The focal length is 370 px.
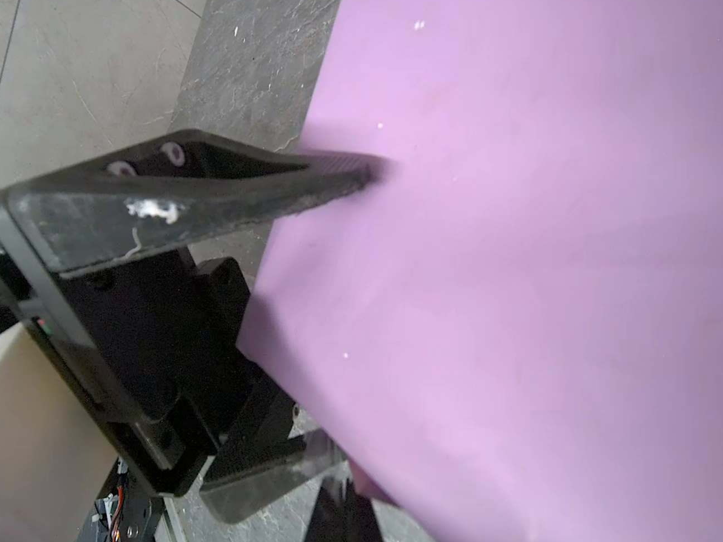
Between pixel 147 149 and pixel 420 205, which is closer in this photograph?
pixel 420 205

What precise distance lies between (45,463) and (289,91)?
0.27 metres

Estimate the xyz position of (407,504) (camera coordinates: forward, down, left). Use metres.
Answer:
(0.067, 0.040, -0.008)

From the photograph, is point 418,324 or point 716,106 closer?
point 716,106

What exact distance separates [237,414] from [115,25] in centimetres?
59.5

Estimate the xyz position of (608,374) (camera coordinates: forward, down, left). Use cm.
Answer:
(4.8, 1.2, -3.1)

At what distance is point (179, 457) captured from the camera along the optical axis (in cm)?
13.3

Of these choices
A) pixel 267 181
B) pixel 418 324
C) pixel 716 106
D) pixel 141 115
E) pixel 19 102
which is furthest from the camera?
pixel 141 115

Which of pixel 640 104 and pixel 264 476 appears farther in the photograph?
pixel 264 476

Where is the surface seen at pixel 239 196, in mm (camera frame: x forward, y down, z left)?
(85, -16, 28)

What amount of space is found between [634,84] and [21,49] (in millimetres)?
662

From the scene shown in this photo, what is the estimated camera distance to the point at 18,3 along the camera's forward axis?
448 millimetres

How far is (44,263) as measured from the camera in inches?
3.42

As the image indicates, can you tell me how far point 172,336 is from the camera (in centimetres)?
12.3

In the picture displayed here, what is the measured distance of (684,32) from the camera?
0.166 feet

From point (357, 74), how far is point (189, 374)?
0.11 m

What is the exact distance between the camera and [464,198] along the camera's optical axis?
0.07m

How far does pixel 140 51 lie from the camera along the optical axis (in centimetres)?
53.8

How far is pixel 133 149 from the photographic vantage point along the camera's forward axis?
4.16 inches

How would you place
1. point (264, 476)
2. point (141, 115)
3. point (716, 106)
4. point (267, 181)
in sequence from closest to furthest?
point (716, 106) < point (267, 181) < point (264, 476) < point (141, 115)

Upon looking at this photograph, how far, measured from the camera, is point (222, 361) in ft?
0.48

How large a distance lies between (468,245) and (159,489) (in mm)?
136

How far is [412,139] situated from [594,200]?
0.04 meters
